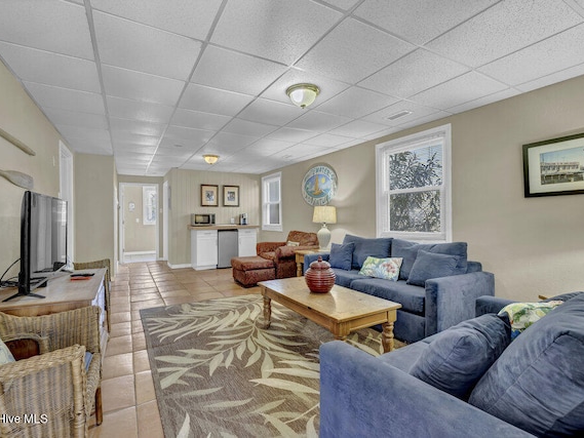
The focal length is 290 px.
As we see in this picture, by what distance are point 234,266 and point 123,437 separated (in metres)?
3.76

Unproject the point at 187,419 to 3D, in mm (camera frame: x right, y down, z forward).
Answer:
(-635, 1208, 1702)

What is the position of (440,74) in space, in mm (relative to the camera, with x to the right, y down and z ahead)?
(1280, -1251, 2503)

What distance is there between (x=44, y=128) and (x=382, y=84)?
3.78m

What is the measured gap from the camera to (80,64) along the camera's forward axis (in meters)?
2.20

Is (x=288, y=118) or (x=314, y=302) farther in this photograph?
(x=288, y=118)

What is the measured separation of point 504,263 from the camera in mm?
3104

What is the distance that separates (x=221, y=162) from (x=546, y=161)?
536 cm

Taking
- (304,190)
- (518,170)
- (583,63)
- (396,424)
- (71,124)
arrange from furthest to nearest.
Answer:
(304,190)
(71,124)
(518,170)
(583,63)
(396,424)

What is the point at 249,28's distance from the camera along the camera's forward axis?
184 cm

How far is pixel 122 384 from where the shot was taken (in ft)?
6.79

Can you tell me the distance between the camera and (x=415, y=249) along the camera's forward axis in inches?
136

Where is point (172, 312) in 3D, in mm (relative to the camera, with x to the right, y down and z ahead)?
(-1520, 1186, 3578)

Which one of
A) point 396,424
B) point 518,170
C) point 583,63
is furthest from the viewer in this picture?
point 518,170

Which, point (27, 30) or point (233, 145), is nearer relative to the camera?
point (27, 30)

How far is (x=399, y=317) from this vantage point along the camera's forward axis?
283cm

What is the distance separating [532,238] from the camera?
2.89m

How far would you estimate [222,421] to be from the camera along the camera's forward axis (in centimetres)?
169

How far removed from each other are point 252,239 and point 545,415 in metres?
6.88

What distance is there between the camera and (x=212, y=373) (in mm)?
2191

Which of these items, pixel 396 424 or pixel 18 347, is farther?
pixel 18 347

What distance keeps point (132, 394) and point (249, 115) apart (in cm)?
293

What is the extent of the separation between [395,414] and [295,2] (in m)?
2.03
